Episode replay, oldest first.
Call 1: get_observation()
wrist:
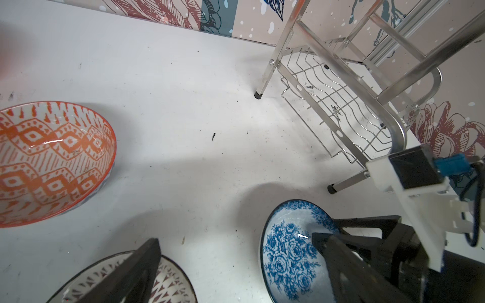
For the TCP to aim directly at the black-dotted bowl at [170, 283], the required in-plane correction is 6.7 cm to the left and 9.4 cm down.
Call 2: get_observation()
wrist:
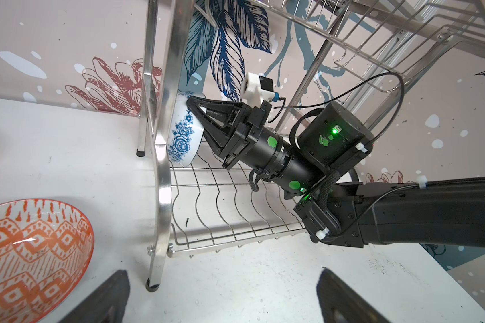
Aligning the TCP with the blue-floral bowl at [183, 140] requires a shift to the left.
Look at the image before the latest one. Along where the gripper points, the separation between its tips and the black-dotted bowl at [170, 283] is 3.1 cm.
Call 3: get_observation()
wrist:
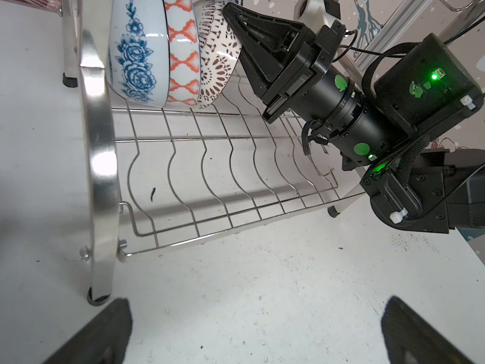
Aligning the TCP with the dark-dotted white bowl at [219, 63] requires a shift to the left.
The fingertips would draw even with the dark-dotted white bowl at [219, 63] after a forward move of 19.7 cm.
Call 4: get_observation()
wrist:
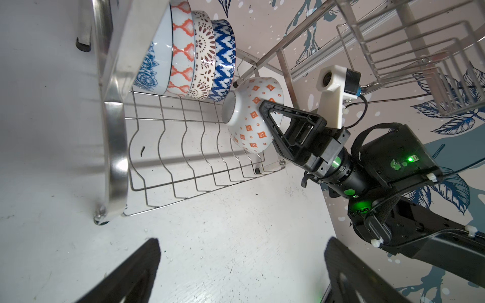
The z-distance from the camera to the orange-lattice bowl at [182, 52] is 18.5 cm.
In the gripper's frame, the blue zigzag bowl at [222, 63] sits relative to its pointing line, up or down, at 8.0 cm up.
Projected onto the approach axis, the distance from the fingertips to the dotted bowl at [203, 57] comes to 17.4 cm.
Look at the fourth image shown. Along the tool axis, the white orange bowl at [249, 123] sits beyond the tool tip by 16.1 cm.
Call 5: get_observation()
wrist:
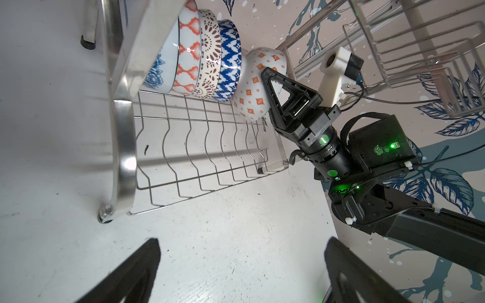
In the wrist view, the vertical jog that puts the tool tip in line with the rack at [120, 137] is 4.5 cm up.
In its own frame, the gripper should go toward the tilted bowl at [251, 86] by 1.8 cm to the right and 5.1 cm up.
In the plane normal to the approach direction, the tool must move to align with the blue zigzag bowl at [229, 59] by 1.3 cm to the left and 8.4 cm up.
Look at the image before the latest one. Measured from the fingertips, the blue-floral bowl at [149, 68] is 18.0 cm away.
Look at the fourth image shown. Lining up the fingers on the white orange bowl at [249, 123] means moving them 1.4 cm to the right and 1.1 cm up.
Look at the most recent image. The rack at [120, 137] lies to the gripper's left.
